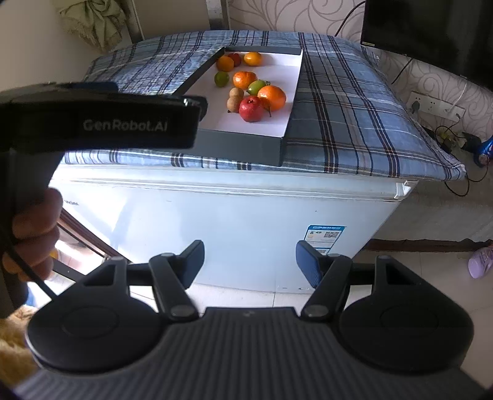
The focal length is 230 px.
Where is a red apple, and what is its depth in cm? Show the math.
Location: (251, 107)
Edge pixels: (245, 97), (257, 122)
Size in the image = √((257 - 245)² + (122 - 97)²) = 28 px
Actual size ≈ 3.6 cm
Distance = focal length × actual size / size in the image = 230 × 3.6 / 28 = 29.6 cm
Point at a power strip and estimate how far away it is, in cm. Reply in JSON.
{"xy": [437, 102], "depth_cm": 69.8}
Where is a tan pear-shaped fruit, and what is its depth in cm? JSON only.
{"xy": [235, 99], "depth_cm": 30.5}
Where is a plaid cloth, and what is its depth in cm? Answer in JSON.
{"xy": [354, 122], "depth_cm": 29.8}
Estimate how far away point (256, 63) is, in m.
0.415
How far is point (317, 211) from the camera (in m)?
0.334
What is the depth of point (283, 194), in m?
0.306
